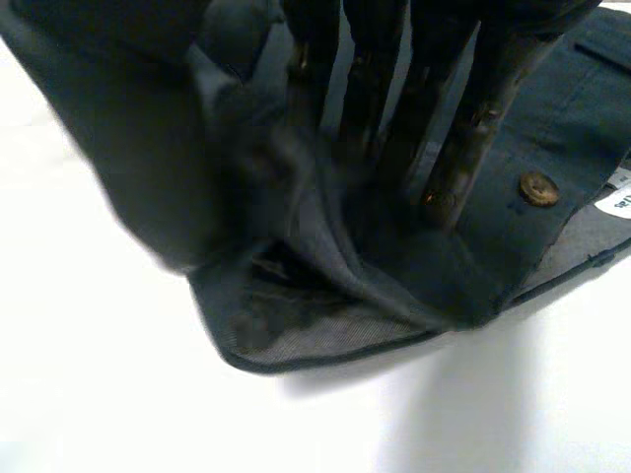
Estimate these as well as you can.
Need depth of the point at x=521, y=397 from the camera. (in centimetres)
Approximately 14.0 centimetres.
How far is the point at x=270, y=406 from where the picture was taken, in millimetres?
Around 150 millimetres.
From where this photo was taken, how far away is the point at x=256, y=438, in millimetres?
Depth: 144 millimetres.
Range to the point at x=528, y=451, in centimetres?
13.0 centimetres.
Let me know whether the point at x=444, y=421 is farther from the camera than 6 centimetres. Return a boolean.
True
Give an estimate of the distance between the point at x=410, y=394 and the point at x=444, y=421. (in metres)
0.014 metres
